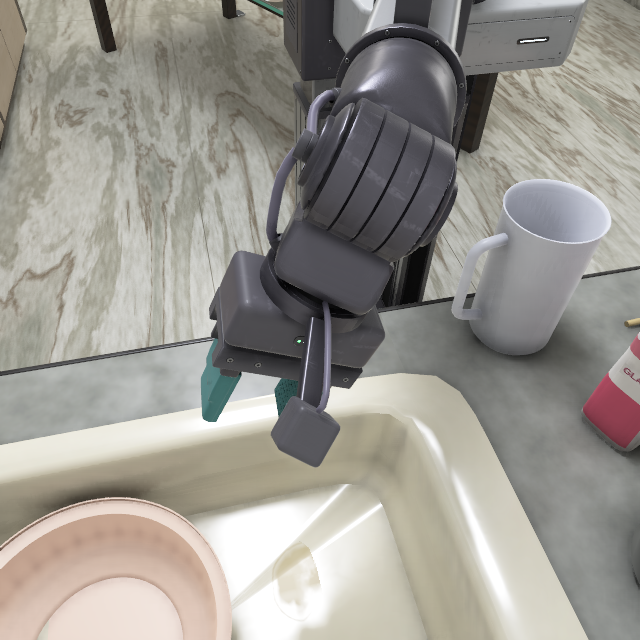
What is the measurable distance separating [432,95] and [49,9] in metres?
4.180

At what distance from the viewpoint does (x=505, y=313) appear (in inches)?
28.01

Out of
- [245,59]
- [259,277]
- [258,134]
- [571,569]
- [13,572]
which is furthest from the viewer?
[245,59]

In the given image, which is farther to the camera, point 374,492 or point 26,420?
point 374,492

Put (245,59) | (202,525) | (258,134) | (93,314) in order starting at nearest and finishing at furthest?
(202,525) → (93,314) → (258,134) → (245,59)

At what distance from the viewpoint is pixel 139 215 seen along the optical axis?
7.337 feet

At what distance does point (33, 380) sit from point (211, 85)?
8.587ft

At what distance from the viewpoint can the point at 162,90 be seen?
9.603 ft

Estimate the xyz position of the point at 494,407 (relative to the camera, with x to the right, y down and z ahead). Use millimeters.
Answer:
(218, 110, 710)

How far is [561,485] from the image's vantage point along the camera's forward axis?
0.642 meters

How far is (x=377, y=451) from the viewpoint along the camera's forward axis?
748mm

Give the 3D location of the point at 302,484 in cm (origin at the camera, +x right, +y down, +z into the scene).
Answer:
(-2.3, 21.9, 75.6)

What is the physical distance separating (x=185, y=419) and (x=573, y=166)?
241.7 centimetres

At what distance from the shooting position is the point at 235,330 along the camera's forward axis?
1.047 feet

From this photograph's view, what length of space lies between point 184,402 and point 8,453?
7.90 inches

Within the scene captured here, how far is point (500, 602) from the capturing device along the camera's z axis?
0.550 metres

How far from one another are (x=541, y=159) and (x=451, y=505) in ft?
7.678

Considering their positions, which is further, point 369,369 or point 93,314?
point 93,314

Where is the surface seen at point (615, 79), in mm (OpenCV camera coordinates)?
(1638, -1333, 3142)

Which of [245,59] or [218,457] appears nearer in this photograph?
[218,457]

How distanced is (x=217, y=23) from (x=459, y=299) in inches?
135.79

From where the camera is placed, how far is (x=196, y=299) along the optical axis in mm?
1939

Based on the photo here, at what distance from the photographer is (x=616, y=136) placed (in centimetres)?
273.2
